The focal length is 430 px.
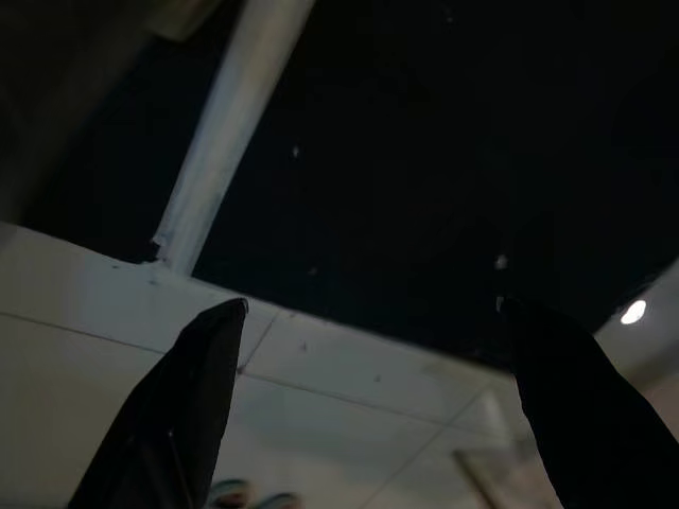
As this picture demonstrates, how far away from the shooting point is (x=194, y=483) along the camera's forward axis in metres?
0.07

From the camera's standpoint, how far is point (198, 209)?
0.68m

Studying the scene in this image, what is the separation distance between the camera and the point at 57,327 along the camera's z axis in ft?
2.62

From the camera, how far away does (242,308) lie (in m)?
0.11

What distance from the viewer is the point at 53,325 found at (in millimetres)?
797
